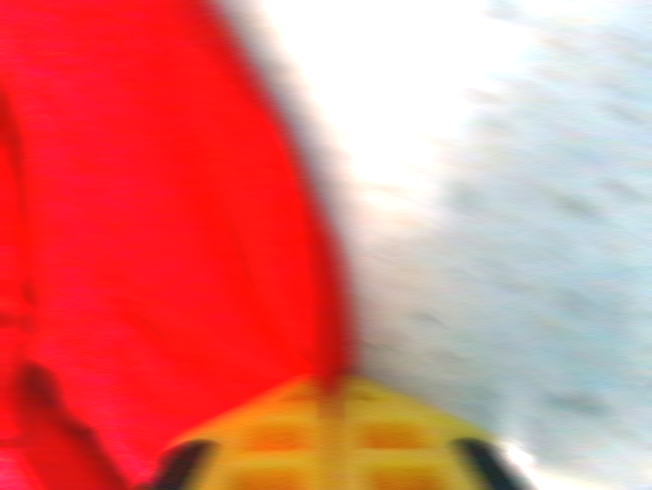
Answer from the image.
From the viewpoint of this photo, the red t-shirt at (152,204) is 11.0 centimetres away.
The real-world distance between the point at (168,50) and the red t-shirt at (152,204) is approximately 4.0 centimetres.
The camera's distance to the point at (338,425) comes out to 6.8 centimetres.
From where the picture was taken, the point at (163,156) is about 10.4 centimetres away.
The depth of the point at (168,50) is 9.4 centimetres.
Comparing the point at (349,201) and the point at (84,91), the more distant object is the point at (84,91).
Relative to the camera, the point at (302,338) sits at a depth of 9.6 centimetres.
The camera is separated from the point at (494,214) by 7.3 centimetres.
